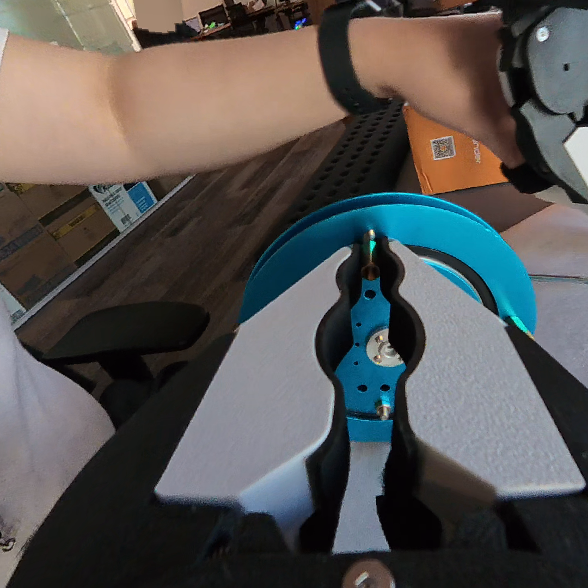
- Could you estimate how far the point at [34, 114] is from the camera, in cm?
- 34cm
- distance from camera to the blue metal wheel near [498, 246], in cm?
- 15cm
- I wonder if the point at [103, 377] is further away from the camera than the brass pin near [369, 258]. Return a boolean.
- true
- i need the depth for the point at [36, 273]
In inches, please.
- 101in
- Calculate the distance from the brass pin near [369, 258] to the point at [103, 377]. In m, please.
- 1.61m
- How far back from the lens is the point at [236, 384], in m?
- 0.09m
